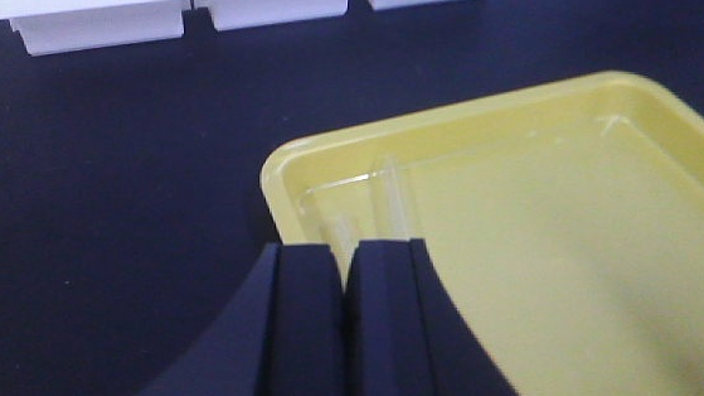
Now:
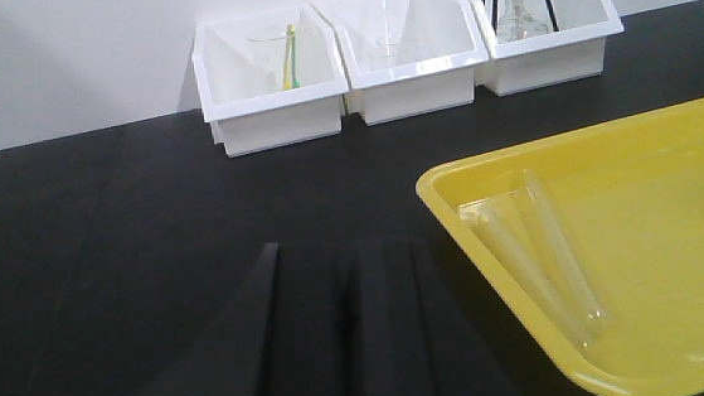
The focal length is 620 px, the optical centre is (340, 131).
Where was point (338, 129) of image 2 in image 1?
[179, 32]
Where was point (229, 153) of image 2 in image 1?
[31, 50]
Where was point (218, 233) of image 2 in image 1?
[4, 192]
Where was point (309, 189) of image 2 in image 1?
[132, 130]
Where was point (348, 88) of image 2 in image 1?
out of view
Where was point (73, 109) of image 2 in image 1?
out of view
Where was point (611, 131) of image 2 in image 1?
[485, 113]
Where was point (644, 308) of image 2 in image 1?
hidden
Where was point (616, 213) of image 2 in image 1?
[472, 221]
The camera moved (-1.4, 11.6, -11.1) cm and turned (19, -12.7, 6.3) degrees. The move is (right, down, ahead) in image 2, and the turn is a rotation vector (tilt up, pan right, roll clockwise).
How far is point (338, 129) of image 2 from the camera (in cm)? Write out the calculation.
Match in image 1: (179, 32)
Lens distortion: small
With the camera's turn undone = (179, 32) rotated by (-19, 12.7, -6.3) degrees = (322, 250)
Disparity in y = 250 - 129 = 121 px
Pixels from centre = 250 - 131 = 119 px
Depth = (focal length * move down - pixels from centre * move ahead) / disparity = (620 * 11.6 - 119 * (-11.1)) / 121 = (7192 - (-1320.9)) / 121 = 8512.9 / 121 = 70.4 cm
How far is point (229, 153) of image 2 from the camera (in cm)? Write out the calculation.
Match in image 1: (31, 50)
Lens distortion: small
With the camera's turn undone = (31, 50) rotated by (-19, 12.7, -6.3) degrees = (189, 282)
Disparity in y = 282 - 153 = 129 px
Pixels from centre = 282 - 131 = 151 px
Depth = (focal length * move down - pixels from centre * move ahead) / disparity = (620 * 11.6 - 151 * (-11.1)) / 129 = (7192 - (-1676.1)) / 129 = 8868.1 / 129 = 68.7 cm
